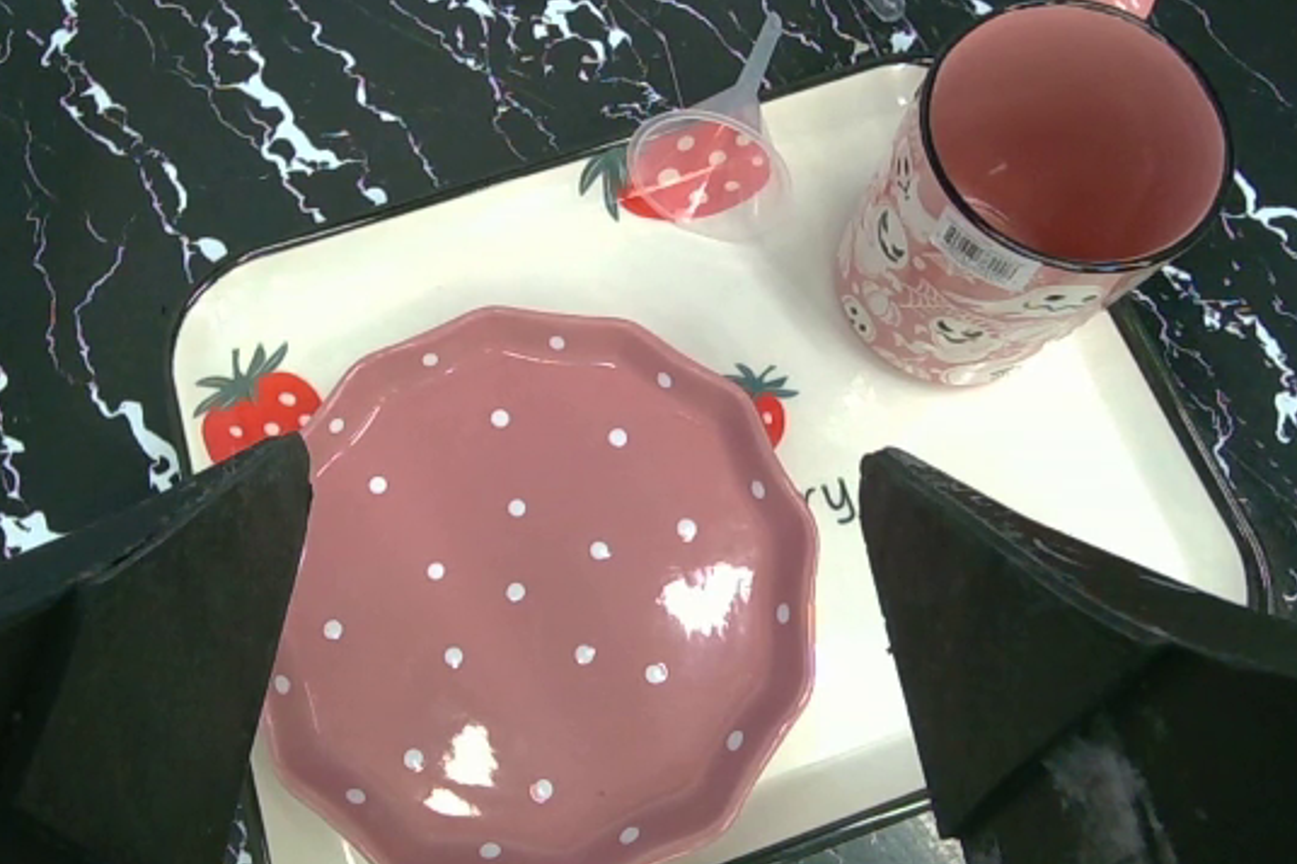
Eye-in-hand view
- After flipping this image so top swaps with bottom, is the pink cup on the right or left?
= right
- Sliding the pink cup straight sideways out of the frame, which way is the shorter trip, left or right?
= right
